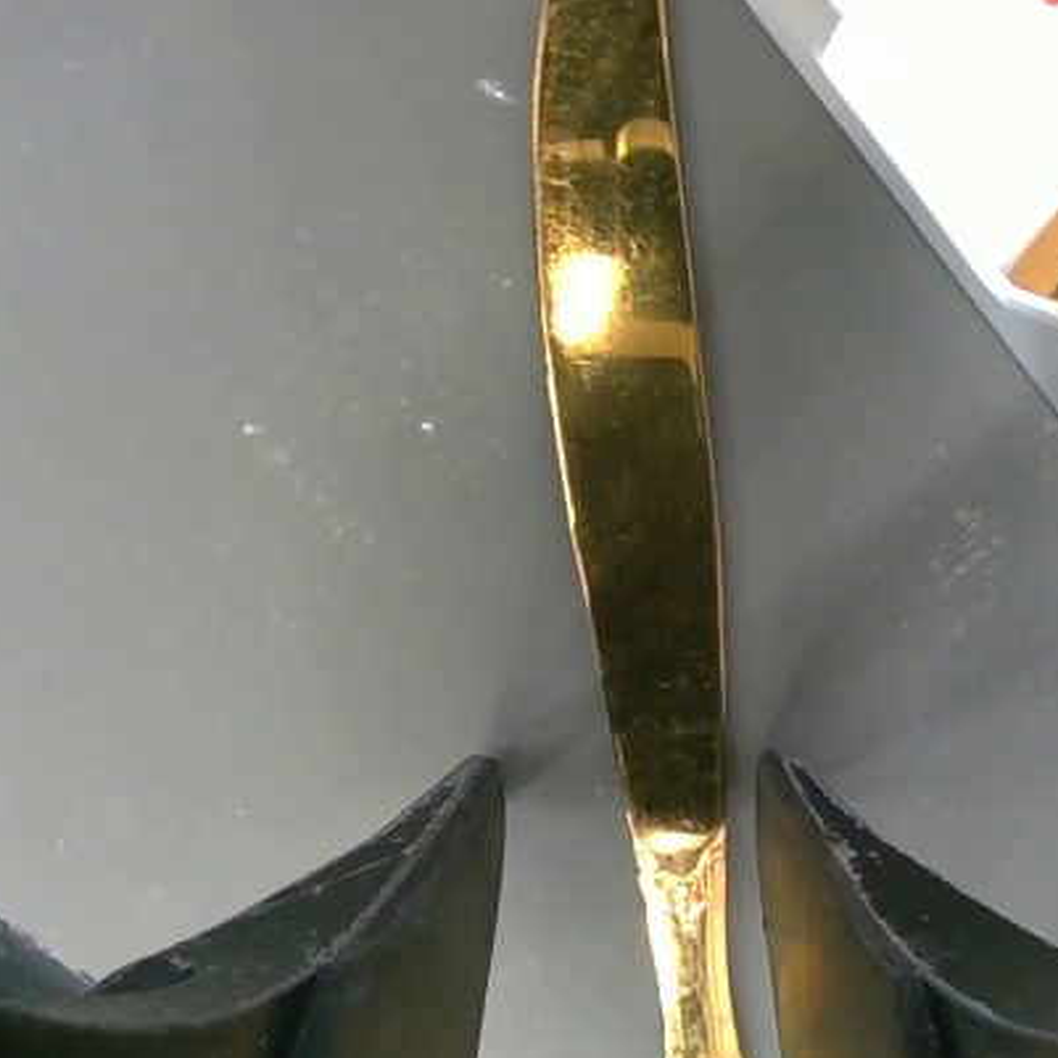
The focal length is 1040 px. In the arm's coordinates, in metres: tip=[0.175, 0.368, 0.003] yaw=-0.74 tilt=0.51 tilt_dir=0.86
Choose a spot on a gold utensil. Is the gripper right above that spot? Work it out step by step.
Gold utensil: at (629, 404)
Where the gripper would land: (628, 777)
Gap right in the picture ≈ 0.000 m
Gap up in the picture ≈ 0.053 m
Picture right, in the arm's axes = (cos(yaw), sin(yaw)) = (cos(-0.74), sin(-0.74)) = (0.738, -0.674)
Picture up, in the arm's axes = (-sin(yaw), cos(yaw)) = (0.674, 0.738)
Move = gap right · picture right + gap up · picture up = 0.000 · (0.738, -0.674) + 0.053 · (0.674, 0.738) = (0.036, 0.039) m
Target = tip + move = (0.175, 0.368) + (0.036, 0.039) = (0.211, 0.407) m
Length of the move = √(0.036² + 0.039²) = 0.053 m
Lined up (within 0.02 m)? 0.053 ≥ 0.02, so no
